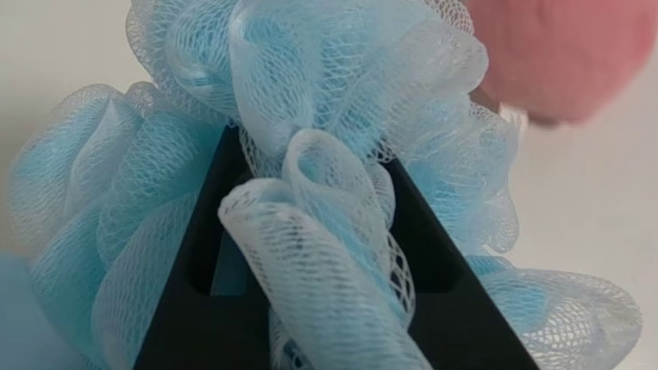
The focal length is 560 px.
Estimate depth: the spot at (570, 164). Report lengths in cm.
~39.9 cm
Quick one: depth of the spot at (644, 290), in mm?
~385 mm
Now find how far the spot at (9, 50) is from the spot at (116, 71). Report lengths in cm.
~8.0 cm
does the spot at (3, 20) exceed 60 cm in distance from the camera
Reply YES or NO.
NO
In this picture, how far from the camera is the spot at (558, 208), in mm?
~390 mm
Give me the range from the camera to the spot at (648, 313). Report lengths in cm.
~38.2 cm
